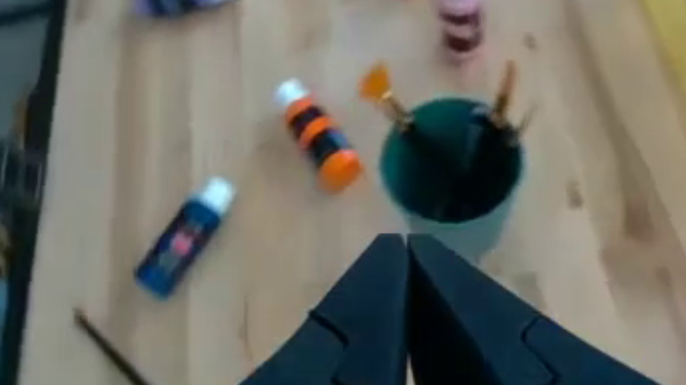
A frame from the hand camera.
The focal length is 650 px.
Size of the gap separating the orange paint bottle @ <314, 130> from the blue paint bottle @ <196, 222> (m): 0.062
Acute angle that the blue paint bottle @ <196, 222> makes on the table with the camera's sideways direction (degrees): 57
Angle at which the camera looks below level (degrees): 64
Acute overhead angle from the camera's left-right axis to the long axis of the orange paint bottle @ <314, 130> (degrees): 61
